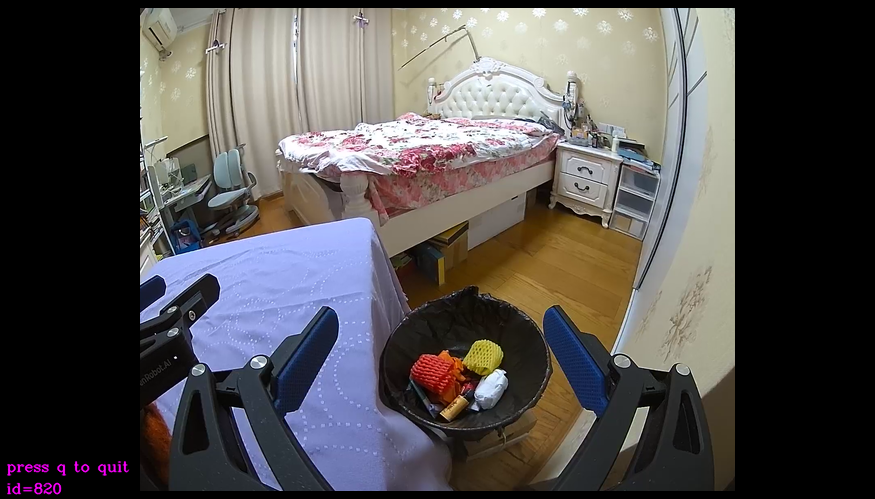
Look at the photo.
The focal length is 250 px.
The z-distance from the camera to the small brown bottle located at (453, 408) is 14.0 inches.
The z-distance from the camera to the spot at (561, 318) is 3.7 inches.
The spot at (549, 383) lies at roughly 29.2 inches from the camera.
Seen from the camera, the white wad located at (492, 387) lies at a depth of 14.4 inches.
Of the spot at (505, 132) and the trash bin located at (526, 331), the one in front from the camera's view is the trash bin located at (526, 331).
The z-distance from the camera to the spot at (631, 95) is 51.1 inches.
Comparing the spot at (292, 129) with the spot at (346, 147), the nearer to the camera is the spot at (346, 147).
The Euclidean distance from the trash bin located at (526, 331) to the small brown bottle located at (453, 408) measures 7.3 inches.
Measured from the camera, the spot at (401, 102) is 124.5 inches away.
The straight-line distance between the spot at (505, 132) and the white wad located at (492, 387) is 59.4 inches.
